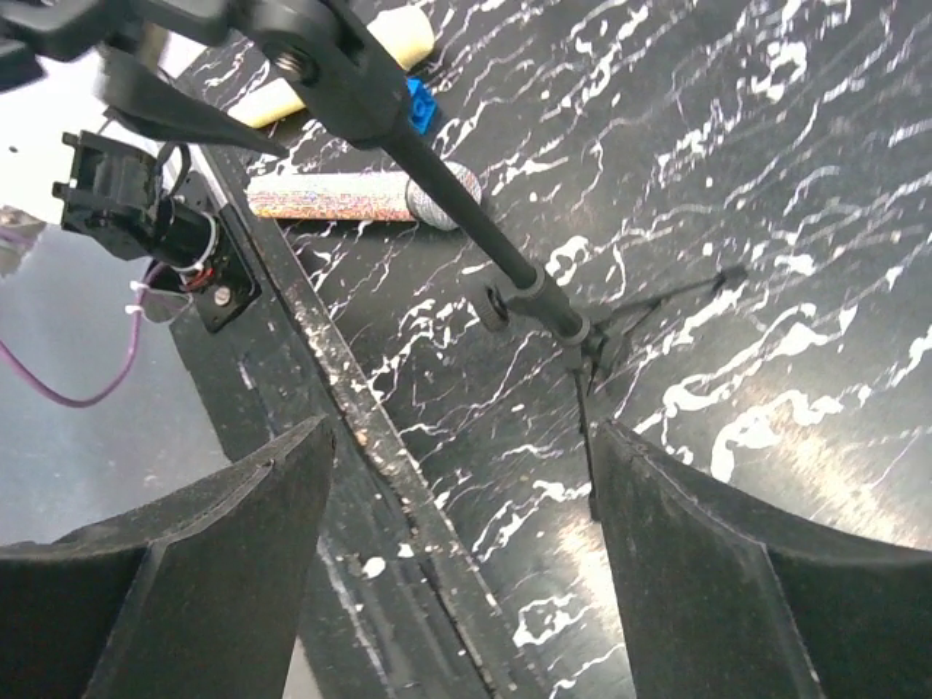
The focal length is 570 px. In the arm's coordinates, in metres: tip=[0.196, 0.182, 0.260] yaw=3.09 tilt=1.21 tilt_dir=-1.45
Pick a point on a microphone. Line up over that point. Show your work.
Microphone: pixel (347, 195)
Going straight down, the gripper lands at: (622, 492)
Offset right in the image: about -0.198 m
Offset up in the image: about 0.241 m
Image right, in the arm's axes = (cos(yaw), sin(yaw)) = (cos(3.09), sin(3.09)) = (-0.999, 0.052)
Image up, in the arm's axes = (-sin(yaw), cos(yaw)) = (-0.052, -0.999)
Move = offset right * image right + offset up * image up = -0.198 * (-0.999, 0.052) + 0.241 * (-0.052, -0.999) = (0.185, -0.251) m
Goal = tip + move = (0.196, 0.182) + (0.185, -0.251) = (0.381, -0.069) m
Distance to move = sqrt(0.185^2 + (-0.251)^2) = 0.312 m
Lined up already (within 0.02 m)? 0.312 >= 0.02, so no
